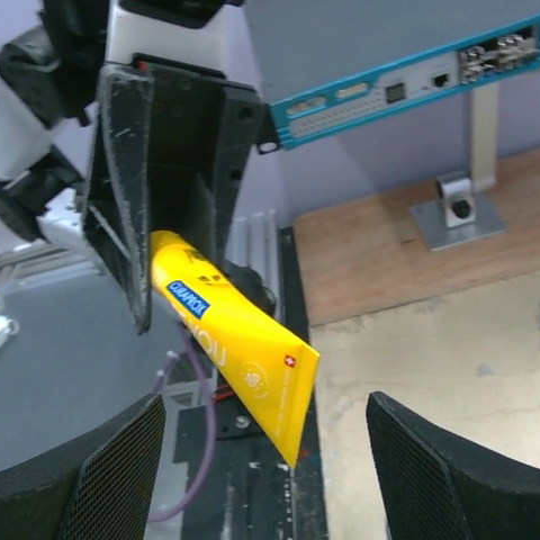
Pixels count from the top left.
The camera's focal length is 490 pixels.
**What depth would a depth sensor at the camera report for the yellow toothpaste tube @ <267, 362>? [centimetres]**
around 16.4 centimeters

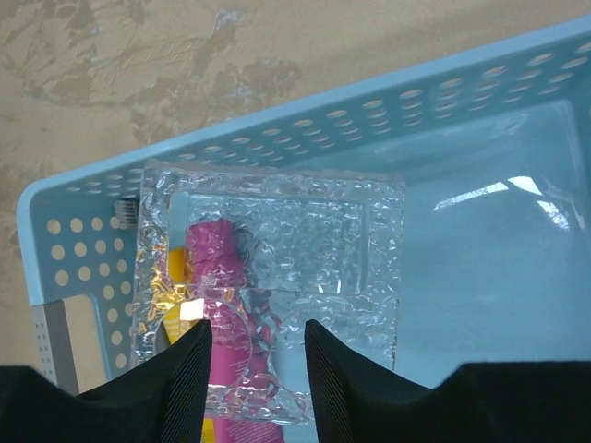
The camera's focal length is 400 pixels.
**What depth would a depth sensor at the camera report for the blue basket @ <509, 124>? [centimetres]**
around 20.3 centimeters

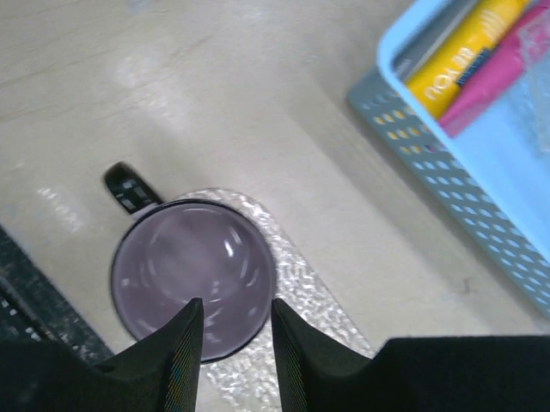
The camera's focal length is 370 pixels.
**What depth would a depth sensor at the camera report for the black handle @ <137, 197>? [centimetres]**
around 20.2 centimeters

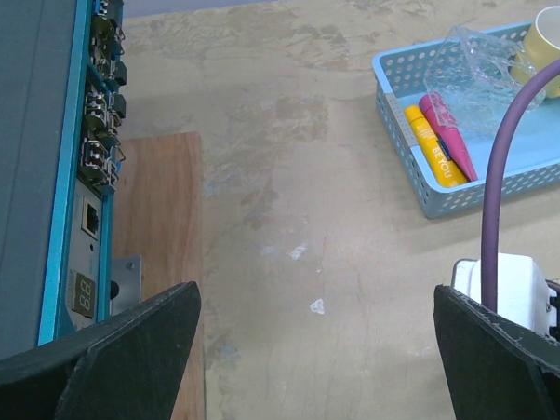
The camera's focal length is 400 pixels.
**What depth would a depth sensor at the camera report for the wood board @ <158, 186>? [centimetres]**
around 50.1 centimeters

